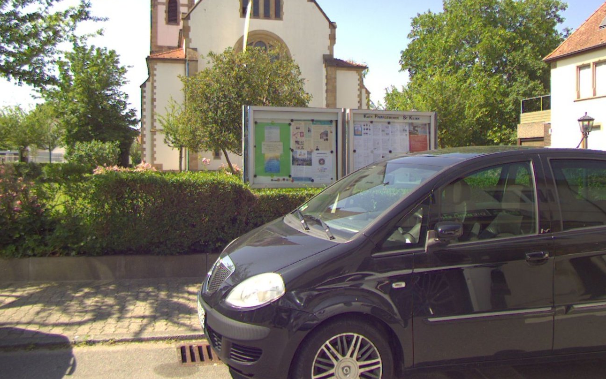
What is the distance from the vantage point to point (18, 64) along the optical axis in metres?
6.38

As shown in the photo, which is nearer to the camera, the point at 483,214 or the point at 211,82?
the point at 483,214

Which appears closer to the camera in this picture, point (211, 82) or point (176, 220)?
point (176, 220)

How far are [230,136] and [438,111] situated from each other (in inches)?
296

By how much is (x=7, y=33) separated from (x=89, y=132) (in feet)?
113

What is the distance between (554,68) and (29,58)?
101 feet

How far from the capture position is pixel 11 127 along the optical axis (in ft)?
85.4

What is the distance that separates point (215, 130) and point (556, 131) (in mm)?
23971

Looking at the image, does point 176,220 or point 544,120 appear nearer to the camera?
point 176,220

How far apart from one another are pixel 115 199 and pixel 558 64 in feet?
101

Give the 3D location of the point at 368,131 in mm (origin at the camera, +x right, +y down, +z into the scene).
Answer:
(919, -800, 6642)

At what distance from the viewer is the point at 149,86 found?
111 feet

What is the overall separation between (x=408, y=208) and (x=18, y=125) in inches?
1228

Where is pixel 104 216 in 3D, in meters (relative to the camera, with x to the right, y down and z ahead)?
(-2.47, 0.33, 5.57)

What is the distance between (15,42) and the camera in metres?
5.84

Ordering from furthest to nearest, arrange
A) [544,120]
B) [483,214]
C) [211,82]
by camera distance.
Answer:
[544,120]
[211,82]
[483,214]

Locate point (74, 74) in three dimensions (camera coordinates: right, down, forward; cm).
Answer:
(-1869, -904, 3567)

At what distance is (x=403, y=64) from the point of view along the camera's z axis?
50.1m

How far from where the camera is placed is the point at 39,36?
23.7ft

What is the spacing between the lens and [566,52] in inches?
1125

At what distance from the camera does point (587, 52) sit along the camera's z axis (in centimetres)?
2753

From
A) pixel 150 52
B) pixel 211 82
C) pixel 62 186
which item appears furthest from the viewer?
pixel 150 52

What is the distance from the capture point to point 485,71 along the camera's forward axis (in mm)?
48070
